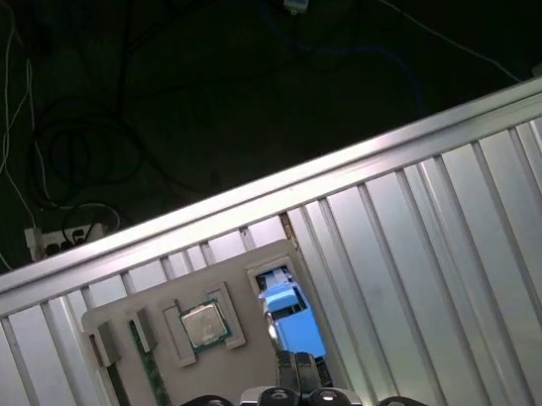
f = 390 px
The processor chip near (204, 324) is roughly 3.4 centimetres across.
